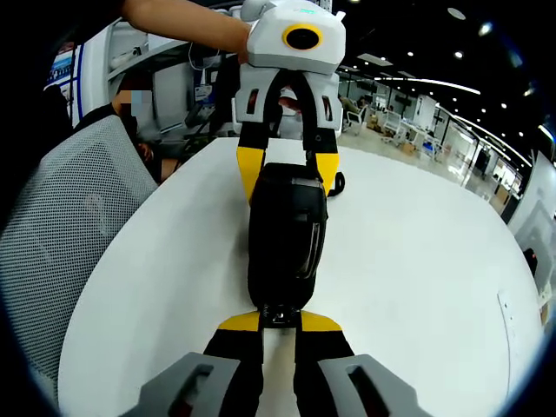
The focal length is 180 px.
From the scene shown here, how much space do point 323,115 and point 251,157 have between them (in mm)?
71

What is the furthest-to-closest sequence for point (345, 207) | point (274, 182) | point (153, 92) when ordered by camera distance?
1. point (153, 92)
2. point (345, 207)
3. point (274, 182)

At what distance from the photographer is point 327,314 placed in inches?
4.93

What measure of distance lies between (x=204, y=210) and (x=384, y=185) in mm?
302

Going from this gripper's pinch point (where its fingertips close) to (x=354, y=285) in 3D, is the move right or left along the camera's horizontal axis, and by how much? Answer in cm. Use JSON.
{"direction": "right", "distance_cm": 6.1}

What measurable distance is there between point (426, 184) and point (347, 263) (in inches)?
15.00

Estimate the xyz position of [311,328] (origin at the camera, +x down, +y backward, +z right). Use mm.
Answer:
(56, -83, 16)

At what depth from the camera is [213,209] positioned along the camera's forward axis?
0.706ft

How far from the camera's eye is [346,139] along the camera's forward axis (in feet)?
9.315

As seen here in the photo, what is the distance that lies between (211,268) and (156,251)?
0.222 ft

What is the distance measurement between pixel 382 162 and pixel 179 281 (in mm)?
480

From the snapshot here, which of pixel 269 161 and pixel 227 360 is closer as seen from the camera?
pixel 227 360

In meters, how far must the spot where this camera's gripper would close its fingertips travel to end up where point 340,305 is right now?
0.044

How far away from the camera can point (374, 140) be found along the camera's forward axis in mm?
3143

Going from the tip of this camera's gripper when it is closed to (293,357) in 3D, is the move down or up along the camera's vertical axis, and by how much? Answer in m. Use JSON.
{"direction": "down", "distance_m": 0.031}

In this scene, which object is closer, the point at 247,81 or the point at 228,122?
the point at 247,81

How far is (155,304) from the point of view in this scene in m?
0.115

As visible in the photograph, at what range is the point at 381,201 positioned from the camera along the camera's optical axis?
9.88 inches

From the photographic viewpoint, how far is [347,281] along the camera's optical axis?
0.149 m

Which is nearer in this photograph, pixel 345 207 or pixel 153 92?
pixel 345 207

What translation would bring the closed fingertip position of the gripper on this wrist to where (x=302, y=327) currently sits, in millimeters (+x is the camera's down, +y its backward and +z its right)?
(-6, 41, 8)

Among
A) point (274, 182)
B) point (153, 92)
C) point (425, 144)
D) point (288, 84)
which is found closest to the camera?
point (274, 182)

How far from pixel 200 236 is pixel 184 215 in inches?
1.83

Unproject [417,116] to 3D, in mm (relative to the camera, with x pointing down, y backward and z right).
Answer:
(-2774, -3241, 3604)

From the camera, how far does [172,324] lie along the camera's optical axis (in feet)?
0.346

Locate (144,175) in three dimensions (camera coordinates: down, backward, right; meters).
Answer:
(-0.076, -0.235, -0.223)

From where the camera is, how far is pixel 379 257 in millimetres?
170
